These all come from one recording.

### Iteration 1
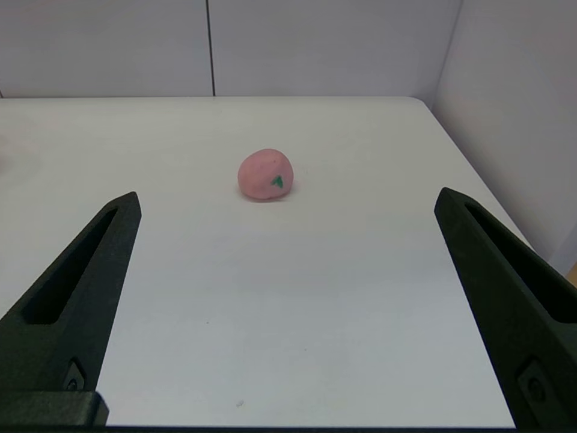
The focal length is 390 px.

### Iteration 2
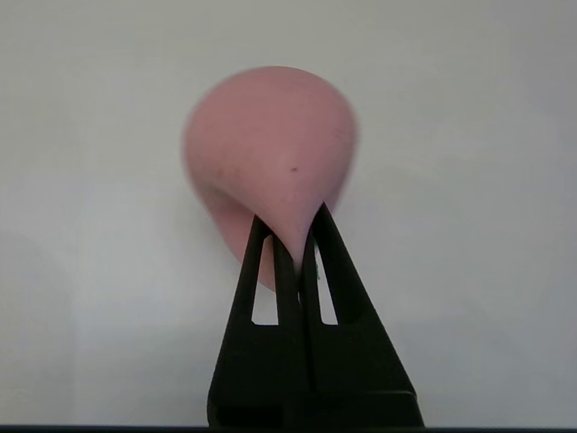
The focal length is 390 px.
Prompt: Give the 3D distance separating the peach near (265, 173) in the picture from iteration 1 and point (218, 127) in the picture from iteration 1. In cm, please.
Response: The segment joining the peach near (265, 173) in the picture from iteration 1 and point (218, 127) in the picture from iteration 1 has a length of 20.0 centimeters.

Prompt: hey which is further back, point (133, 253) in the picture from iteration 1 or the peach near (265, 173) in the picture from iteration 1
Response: Of point (133, 253) in the picture from iteration 1 and the peach near (265, 173) in the picture from iteration 1, the more distant from the viewpoint is the peach near (265, 173) in the picture from iteration 1.

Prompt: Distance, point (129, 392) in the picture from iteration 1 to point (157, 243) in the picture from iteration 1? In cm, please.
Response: Taking depth into account, point (129, 392) in the picture from iteration 1 and point (157, 243) in the picture from iteration 1 are 15.0 centimeters apart.

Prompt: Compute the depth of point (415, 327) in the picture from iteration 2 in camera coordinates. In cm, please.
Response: From where the picture was taken, point (415, 327) in the picture from iteration 2 is about 16.9 centimeters away.

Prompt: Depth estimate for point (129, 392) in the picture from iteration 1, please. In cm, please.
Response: Point (129, 392) in the picture from iteration 1 lies at roughly 25.1 centimeters from the camera.

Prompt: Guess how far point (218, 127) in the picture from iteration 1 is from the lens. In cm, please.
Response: Measured from the camera, point (218, 127) in the picture from iteration 1 is 57.0 centimeters away.

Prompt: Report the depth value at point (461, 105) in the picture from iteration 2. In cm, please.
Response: The camera is separated from point (461, 105) in the picture from iteration 2 by 20.7 centimeters.

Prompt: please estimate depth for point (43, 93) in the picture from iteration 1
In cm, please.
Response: Point (43, 93) in the picture from iteration 1 is at a depth of 64.1 centimeters.

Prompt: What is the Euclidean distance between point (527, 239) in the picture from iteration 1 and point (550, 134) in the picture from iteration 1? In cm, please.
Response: The distance separating point (527, 239) in the picture from iteration 1 and point (550, 134) in the picture from iteration 1 is roughly 11.2 centimeters.

